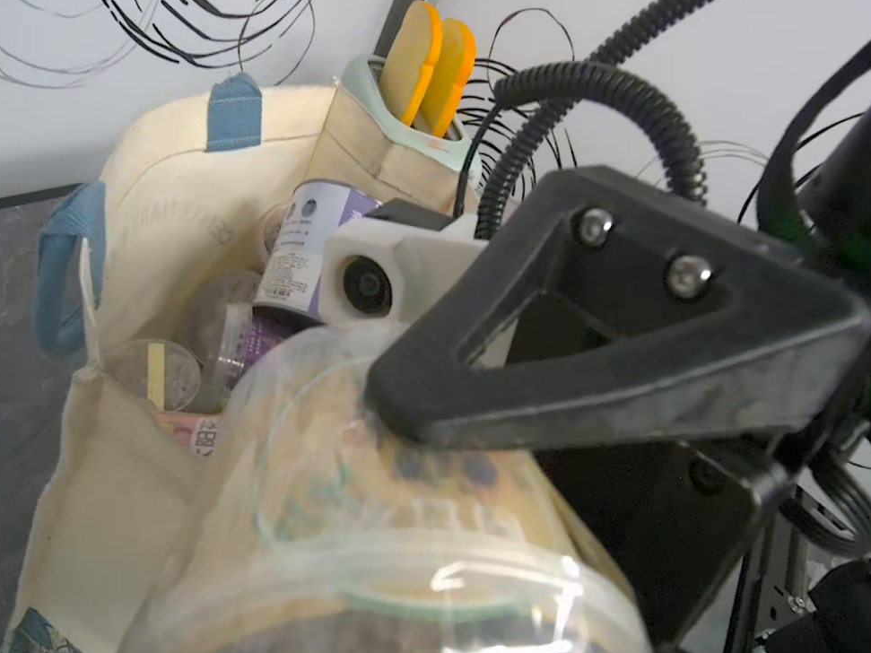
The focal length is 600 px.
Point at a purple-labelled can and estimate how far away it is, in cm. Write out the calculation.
Pixel: (327, 204)
Opposite edges: (279, 313), (344, 184)
Size in the image = √((344 - 279)² + (313 - 184)²) = 144 px
Actual size ≈ 8.5 cm
Depth = focal length × actual size / size in the image = 600 × 8.5 / 144 = 35.4 cm
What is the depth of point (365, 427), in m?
0.095
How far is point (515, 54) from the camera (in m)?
0.798
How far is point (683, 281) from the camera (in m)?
0.113
